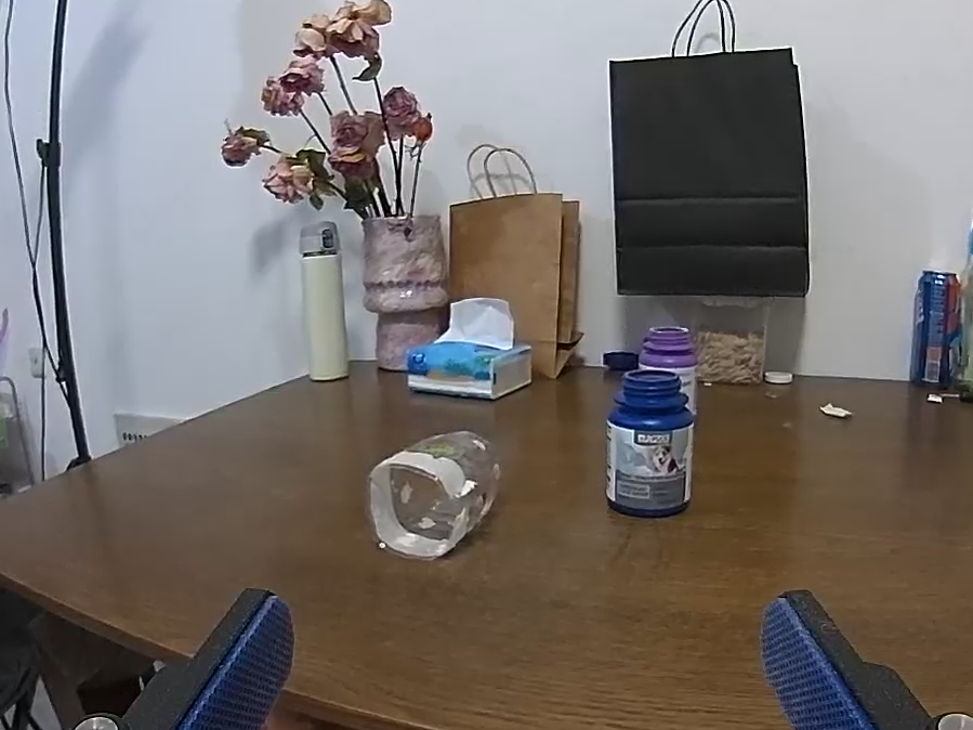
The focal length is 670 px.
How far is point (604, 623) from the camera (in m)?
0.34
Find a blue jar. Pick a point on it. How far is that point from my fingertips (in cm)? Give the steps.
Where the fingertips would meet: pixel (532, 591), depth ≈ 12.9 cm
Blue jar: pixel (648, 433), depth ≈ 45.3 cm
Forward = object depth - fingertip depth = 45.3 - 12.9 = 32.4 cm
Right of the fingertips ≈ 8.3 cm
Down from the fingertips ≈ -1.9 cm
Distance = √(forward² + right² + down²) = √(32.4² + 8.3² + (-1.9)²) = 33.5 cm
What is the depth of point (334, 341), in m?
0.95
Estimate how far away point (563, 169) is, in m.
0.96
